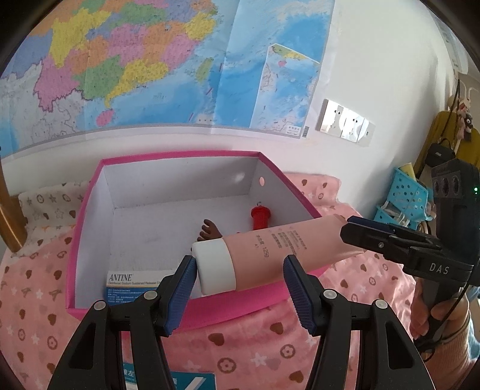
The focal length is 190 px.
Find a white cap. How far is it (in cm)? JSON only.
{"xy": [212, 255], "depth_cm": 11.7}
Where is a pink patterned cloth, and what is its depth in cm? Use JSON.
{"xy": [264, 348], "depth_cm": 18.0}
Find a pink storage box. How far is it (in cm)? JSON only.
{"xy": [145, 206], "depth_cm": 31.9}
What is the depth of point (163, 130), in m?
0.28
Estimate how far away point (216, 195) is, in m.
0.38
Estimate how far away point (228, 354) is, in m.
0.17
